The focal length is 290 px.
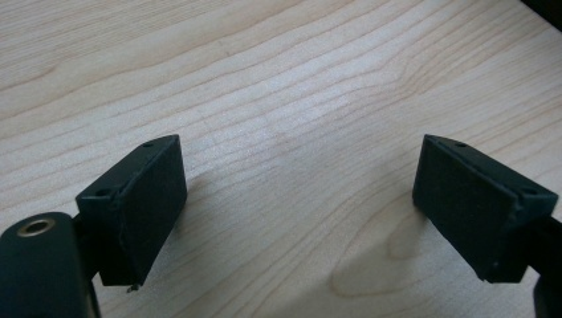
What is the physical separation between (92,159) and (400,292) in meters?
0.116

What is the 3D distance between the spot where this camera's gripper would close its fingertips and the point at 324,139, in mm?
12

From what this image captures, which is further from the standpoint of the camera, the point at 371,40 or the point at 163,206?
the point at 371,40

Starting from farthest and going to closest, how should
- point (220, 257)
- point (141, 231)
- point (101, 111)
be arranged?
point (101, 111)
point (220, 257)
point (141, 231)

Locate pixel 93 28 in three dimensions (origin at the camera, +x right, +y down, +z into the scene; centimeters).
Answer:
(-8.7, -6.1, 13.2)

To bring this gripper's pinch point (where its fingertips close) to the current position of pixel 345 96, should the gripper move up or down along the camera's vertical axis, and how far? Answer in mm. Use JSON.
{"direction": "up", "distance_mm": 21}

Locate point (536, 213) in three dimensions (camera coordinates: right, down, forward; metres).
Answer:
(0.054, 0.012, 0.061)

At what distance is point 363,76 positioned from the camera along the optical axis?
12.3cm

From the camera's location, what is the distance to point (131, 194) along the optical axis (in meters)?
0.065

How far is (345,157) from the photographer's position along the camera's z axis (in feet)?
0.353

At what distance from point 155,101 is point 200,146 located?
29 mm

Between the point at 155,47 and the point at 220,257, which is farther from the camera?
the point at 155,47

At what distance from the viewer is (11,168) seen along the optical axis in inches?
4.09

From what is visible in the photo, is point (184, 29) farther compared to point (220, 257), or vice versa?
point (184, 29)

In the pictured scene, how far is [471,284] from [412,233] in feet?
0.072

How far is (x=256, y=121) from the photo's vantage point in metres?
0.113

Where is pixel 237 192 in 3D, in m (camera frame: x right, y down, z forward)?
(-0.015, 0.012, 0.102)

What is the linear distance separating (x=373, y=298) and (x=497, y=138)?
79 millimetres

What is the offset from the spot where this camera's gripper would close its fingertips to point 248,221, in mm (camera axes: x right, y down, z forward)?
(-16, 26, -10)

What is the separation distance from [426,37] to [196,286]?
0.141m

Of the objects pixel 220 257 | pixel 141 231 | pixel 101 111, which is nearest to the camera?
pixel 141 231

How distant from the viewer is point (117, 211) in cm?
6.1

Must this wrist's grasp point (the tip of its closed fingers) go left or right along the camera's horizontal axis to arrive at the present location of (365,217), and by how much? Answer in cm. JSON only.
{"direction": "right", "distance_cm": 2.4}

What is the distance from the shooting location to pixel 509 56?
0.129 meters

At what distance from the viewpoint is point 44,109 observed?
0.114 metres

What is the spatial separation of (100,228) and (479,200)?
0.088 metres

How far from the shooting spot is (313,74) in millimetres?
123
